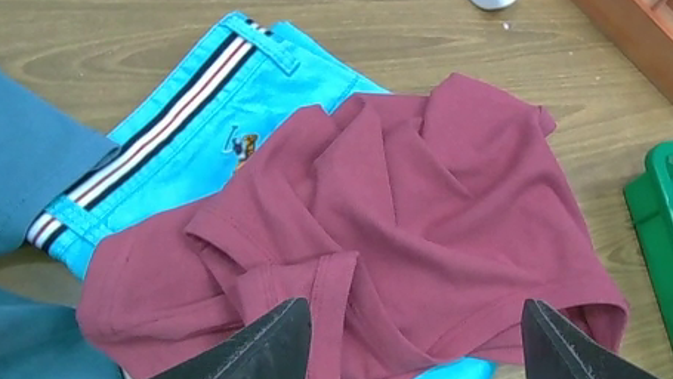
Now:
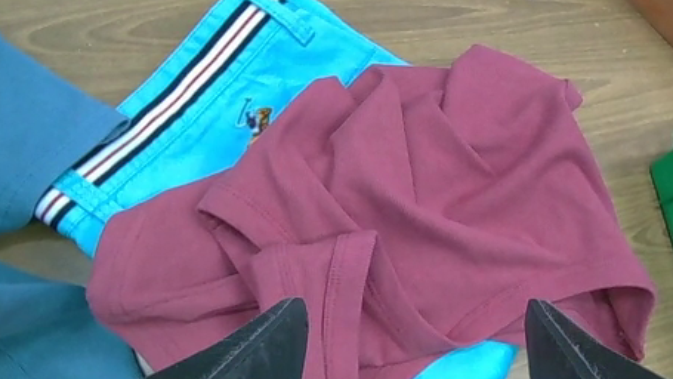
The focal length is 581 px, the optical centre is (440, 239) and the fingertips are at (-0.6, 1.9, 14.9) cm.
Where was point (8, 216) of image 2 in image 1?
[0, 240]
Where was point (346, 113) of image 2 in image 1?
[329, 139]
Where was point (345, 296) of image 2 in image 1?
[327, 315]
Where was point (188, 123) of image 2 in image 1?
[176, 150]
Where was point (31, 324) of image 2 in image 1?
[21, 345]
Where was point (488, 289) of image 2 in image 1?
[466, 307]
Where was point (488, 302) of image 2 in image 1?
[467, 320]
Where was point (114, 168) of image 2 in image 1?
[105, 193]
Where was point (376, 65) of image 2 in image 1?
[358, 94]
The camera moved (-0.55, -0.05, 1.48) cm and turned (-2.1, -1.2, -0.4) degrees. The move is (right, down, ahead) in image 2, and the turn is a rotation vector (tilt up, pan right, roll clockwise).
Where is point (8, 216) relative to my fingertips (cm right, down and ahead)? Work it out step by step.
Same point in image 1: (0, 240)
Lens distortion: small, but the point shifts too little to triangulate reliably
Depth ~ 30.1 cm
Right of the camera ~ -22.7 cm
Down from the camera ~ -1.2 cm
Offset = (right, down, depth) - fingertips = (-22.7, -1.2, 30.1) - (-0.6, 1.9, 14.9) = (-22.1, -3.1, 15.2) cm
Between the fingers? no
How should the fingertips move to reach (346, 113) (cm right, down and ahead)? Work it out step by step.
Same point in image 1: (329, 139)
Lens distortion: small
Corrected for the turn = (329, 139) rotated by (2.1, 1.2, 0.4) degrees = (342, 117)
Disparity in x = 342 - 346 = -4 px, too small to triangulate
Depth ~ 34.8 cm
Right of the camera = (x - centre x) * depth / focal length = (346 - 440) * 34.8 / 581 = -5.6 cm
Down from the camera = (y - centre y) * depth / focal length = (113 - 239) * 34.8 / 581 = -7.5 cm
Offset = (right, down, depth) - fingertips = (-5.6, -7.5, 34.8) - (-0.6, 1.9, 14.9) = (-5.0, -9.4, 19.9) cm
Between the fingers? no
